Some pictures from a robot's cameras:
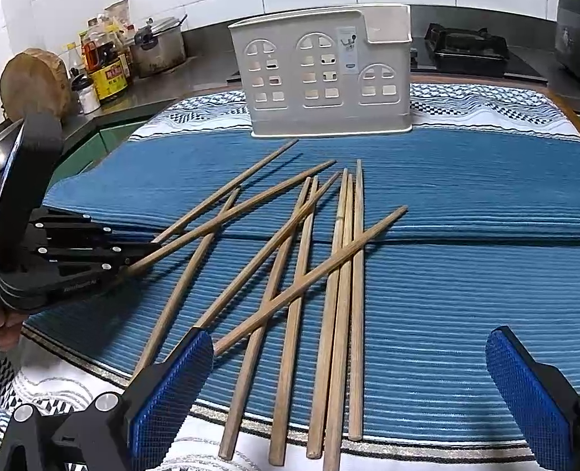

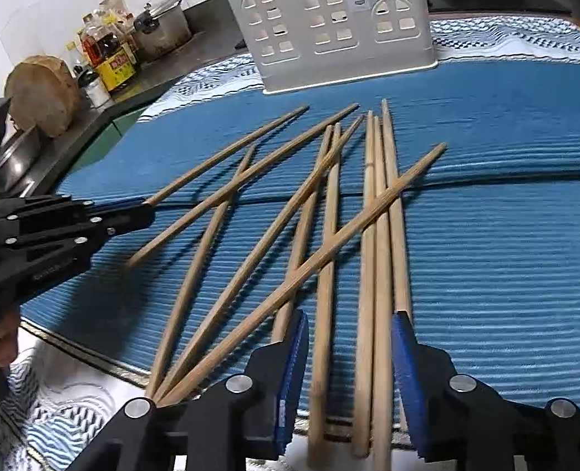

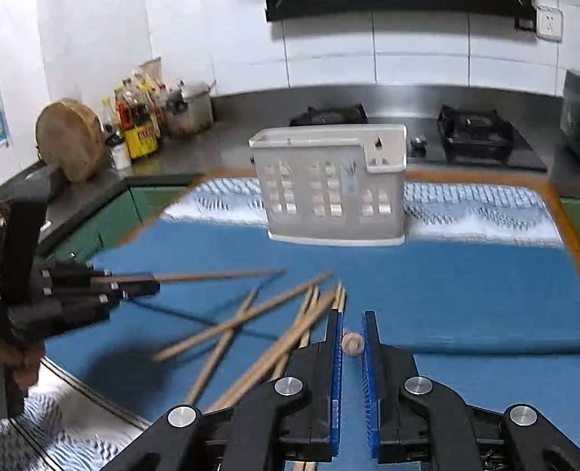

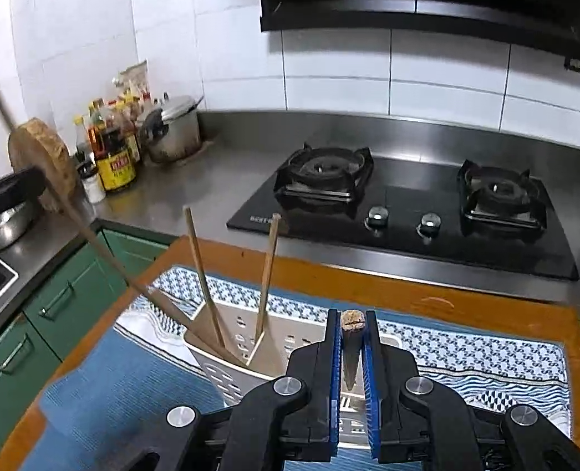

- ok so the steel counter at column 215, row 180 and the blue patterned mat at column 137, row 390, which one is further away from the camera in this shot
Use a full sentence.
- Between the blue patterned mat at column 137, row 390 and the steel counter at column 215, row 180, the one that lies farther from the camera is the steel counter.
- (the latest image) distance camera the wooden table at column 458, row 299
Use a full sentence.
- Seen from the camera, the wooden table at column 458, row 299 lies at a depth of 0.479 metres.
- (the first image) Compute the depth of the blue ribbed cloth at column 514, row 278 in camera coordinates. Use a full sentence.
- The z-distance from the camera to the blue ribbed cloth at column 514, row 278 is 0.194 metres.
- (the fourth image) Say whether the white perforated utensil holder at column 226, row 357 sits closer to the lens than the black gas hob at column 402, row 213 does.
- yes
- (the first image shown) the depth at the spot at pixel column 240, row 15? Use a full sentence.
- Seen from the camera, the spot at pixel column 240, row 15 lies at a depth of 1.051 metres.
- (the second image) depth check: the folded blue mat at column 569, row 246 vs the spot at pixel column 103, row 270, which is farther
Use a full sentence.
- Of the folded blue mat at column 569, row 246 and the spot at pixel column 103, row 270, the one farther from the camera is the spot at pixel column 103, row 270.
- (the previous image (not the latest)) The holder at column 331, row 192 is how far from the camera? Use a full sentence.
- Relative to the camera, the holder at column 331, row 192 sits at a depth of 0.417 metres.
